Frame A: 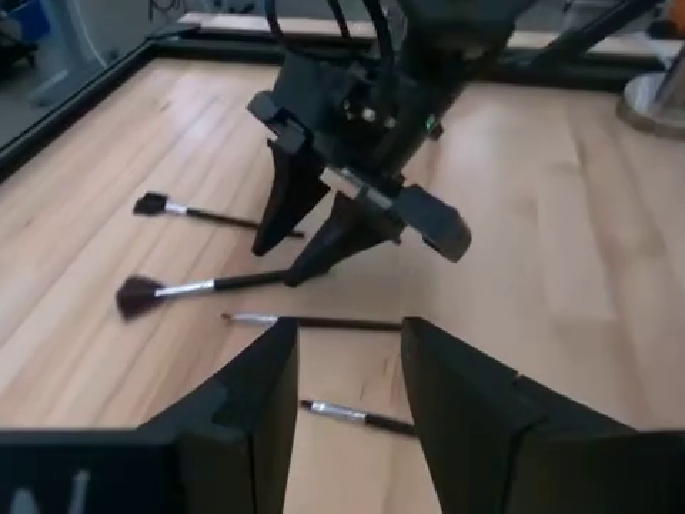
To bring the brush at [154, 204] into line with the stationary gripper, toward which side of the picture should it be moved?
right
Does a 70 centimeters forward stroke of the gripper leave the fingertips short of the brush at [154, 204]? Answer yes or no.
no
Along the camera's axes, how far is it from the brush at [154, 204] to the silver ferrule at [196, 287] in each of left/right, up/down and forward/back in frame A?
right: 5 centimeters, then down: 7 centimeters, then back: 7 centimeters
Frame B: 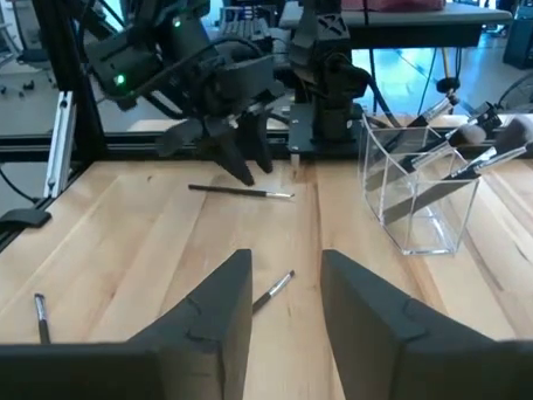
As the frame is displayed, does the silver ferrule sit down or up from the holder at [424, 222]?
down
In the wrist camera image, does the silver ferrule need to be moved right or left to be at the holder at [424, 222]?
right
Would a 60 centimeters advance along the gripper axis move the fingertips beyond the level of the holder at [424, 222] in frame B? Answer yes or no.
yes
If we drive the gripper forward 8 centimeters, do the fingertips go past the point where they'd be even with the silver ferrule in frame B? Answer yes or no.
no
